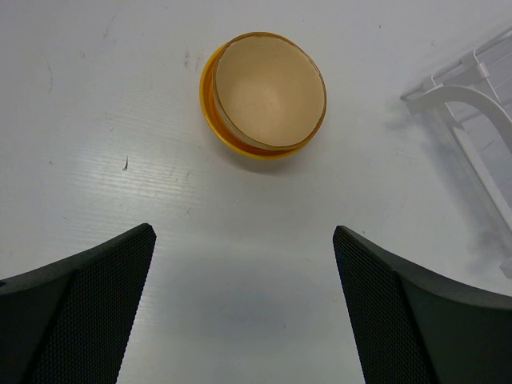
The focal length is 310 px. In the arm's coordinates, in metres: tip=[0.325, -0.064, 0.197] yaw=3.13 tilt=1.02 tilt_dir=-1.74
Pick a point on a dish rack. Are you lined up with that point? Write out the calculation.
Dish rack: at (477, 80)
Going straight down, the gripper lands at: (206, 231)
Gap right in the image ≈ 0.250 m
Gap up in the image ≈ 0.150 m
Image right, in the arm's axes = (cos(yaw), sin(yaw)) = (cos(3.13), sin(3.13)) = (-1.000, 0.012)
Image up, in the arm's axes = (-sin(yaw), cos(yaw)) = (-0.012, -1.000)
Move = gap right * image right + gap up * image up = 0.250 * (-1.000, 0.012) + 0.150 * (-0.012, -1.000) = (-0.252, -0.147) m
New position = tip + move = (0.325, -0.064) + (-0.252, -0.147) = (0.073, -0.211) m
Distance to move = sqrt((-0.252)^2 + (-0.147)^2) = 0.292 m
Lined up (within 0.02 m)? 0.292 >= 0.02, so no
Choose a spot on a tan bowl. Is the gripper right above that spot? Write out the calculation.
Tan bowl: at (267, 87)
Going straight down, the gripper lands at: (206, 231)
Gap right in the image ≈ 0.058 m
Gap up in the image ≈ 0.155 m
Image right, in the arm's axes = (cos(yaw), sin(yaw)) = (cos(3.13), sin(3.13)) = (-1.000, 0.012)
Image up, in the arm's axes = (-sin(yaw), cos(yaw)) = (-0.012, -1.000)
Move = gap right * image right + gap up * image up = 0.058 * (-1.000, 0.012) + 0.155 * (-0.012, -1.000) = (-0.060, -0.154) m
New position = tip + move = (0.325, -0.064) + (-0.060, -0.154) = (0.265, -0.218) m
Distance to move = sqrt((-0.060)^2 + (-0.154)^2) = 0.165 m
Lined up (within 0.02 m)? 0.165 >= 0.02, so no
